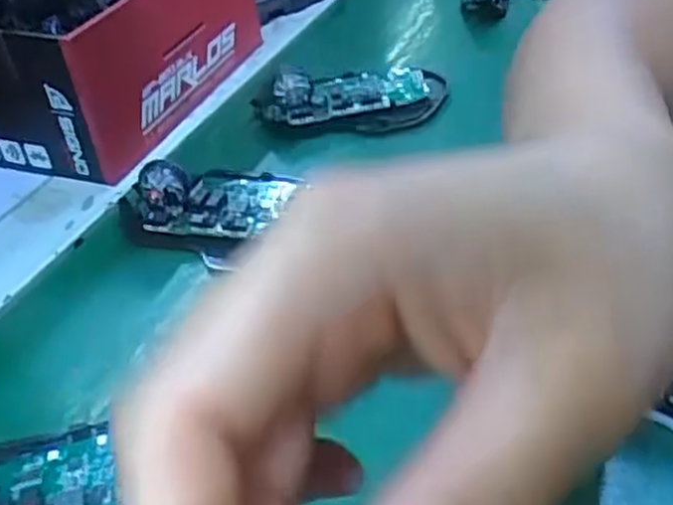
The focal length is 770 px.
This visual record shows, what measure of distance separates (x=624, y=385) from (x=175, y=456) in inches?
2.69

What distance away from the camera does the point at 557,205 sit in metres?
0.133

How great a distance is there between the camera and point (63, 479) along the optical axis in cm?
28.5

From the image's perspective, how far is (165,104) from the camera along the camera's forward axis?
1.533 ft

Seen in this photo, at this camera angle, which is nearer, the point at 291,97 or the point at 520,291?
the point at 520,291

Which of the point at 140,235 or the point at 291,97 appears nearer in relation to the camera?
the point at 140,235

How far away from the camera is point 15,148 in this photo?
0.449 metres

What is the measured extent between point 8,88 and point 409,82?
229 millimetres

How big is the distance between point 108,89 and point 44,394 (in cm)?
16.0

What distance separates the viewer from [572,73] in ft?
0.997

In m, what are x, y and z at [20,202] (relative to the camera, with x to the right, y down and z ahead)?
(-0.175, -0.029, 0.440)

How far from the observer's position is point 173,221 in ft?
1.272

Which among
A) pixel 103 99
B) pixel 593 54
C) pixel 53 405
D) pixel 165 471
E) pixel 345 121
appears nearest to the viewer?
pixel 165 471

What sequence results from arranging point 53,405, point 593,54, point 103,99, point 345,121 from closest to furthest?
point 593,54 < point 53,405 < point 103,99 < point 345,121

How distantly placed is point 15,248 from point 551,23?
285 mm

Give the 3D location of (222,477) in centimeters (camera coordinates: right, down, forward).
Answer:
(-1.5, 3.0, 10.8)

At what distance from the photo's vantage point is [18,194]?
443 millimetres

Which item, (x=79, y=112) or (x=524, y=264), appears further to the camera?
(x=79, y=112)

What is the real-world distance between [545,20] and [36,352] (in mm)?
278

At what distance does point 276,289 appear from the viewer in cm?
11.2

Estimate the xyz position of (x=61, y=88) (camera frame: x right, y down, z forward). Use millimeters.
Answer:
(-142, -85, 403)

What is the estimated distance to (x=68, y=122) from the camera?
0.418m

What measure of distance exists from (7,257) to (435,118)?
0.245 m
